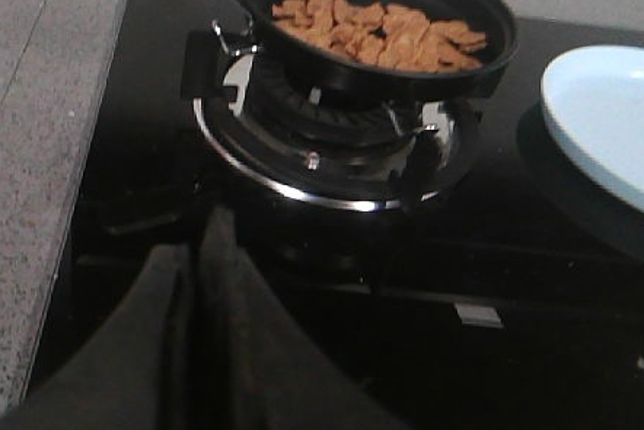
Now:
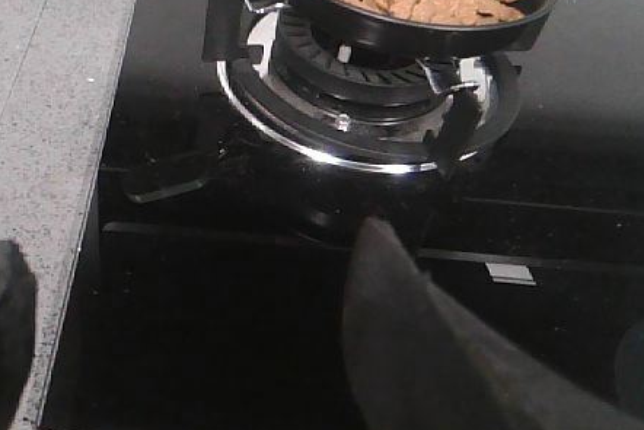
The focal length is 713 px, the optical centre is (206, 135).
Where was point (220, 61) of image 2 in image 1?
[197, 100]
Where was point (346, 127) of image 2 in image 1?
[315, 165]
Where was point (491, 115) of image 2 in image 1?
[453, 158]
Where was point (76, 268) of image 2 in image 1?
[52, 295]
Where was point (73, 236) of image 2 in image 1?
[50, 264]
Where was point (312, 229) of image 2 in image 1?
[283, 263]
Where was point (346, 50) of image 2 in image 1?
[316, 92]
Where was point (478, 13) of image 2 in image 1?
[440, 62]
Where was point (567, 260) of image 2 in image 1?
[521, 296]
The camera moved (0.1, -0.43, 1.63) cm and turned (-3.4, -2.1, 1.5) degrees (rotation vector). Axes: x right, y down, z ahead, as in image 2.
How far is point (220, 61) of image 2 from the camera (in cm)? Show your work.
Match in image 1: (197, 100)
Lens distortion: small
With the camera's turn undone = (197, 100) rotated by (3.4, 2.1, -1.5) degrees = (222, 57)
Shift in y = 57 − 61 = -4 px, too small to triangulate
Estimated depth ≈ 42.8 cm
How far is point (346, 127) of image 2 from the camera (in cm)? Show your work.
Match in image 1: (315, 165)
Lens distortion: small
With the camera's turn undone = (315, 165) rotated by (3.4, 2.1, -1.5) degrees = (342, 120)
Shift in y = 120 − 127 = -7 px, too small to triangulate
Estimated depth ≈ 39.1 cm
